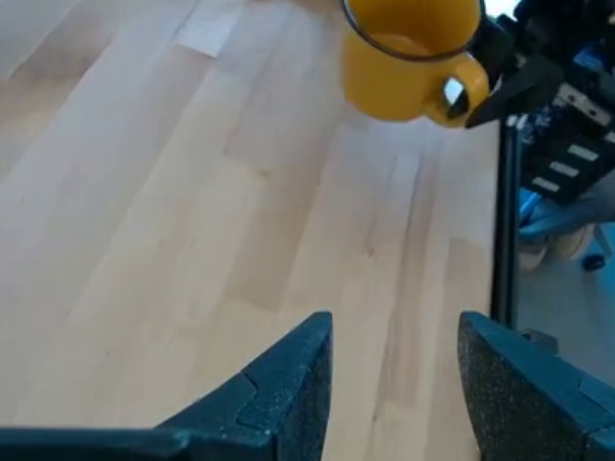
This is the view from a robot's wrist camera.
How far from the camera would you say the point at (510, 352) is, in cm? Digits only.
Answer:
8.0
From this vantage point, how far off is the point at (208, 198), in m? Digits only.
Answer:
0.436
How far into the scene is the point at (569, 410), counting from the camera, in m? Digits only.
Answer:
0.059
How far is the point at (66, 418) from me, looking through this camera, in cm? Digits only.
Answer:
32.9
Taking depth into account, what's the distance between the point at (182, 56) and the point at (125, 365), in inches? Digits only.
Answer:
12.5
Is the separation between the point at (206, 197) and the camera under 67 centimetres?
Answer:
yep
